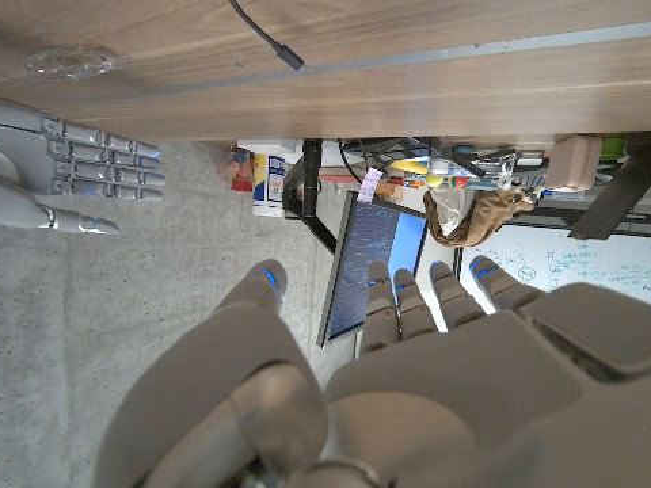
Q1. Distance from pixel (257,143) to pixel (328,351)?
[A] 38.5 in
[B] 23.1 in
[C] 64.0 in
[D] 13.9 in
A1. C

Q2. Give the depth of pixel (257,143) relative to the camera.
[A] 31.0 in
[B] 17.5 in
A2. A

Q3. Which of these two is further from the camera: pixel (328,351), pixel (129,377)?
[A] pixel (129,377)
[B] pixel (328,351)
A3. B

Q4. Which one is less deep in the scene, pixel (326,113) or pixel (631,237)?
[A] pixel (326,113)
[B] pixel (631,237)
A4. A

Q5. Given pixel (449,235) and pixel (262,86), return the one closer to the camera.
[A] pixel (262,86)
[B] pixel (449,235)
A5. A

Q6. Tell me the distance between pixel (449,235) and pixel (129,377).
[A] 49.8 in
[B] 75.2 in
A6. A

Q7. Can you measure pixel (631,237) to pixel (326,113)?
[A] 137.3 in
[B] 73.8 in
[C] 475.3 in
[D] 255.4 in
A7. B

